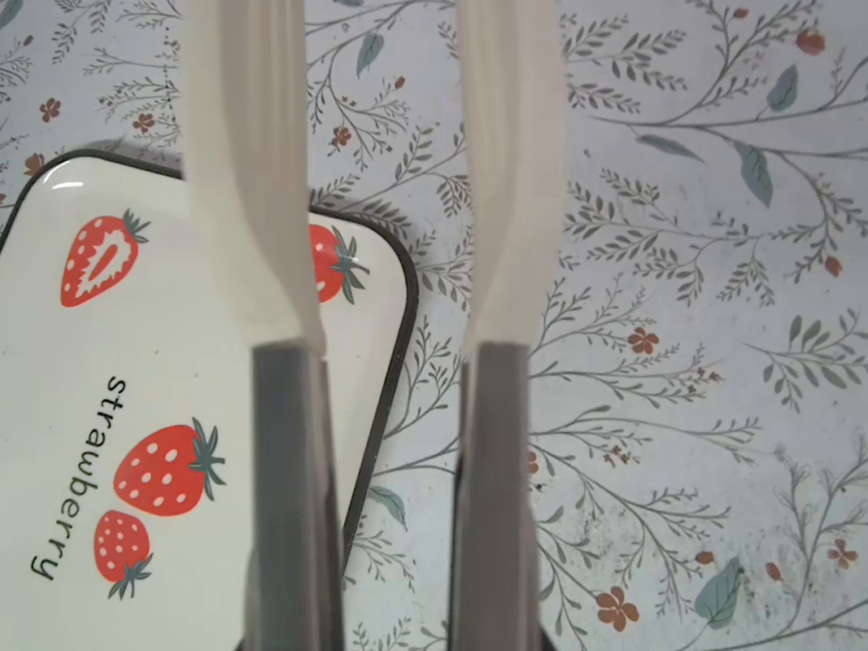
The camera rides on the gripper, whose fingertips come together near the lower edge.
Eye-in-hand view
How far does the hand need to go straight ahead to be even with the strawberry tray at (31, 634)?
130 millimeters
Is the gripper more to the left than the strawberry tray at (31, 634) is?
no
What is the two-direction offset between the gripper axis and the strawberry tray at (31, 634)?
197 millimeters to the left and 194 millimeters down
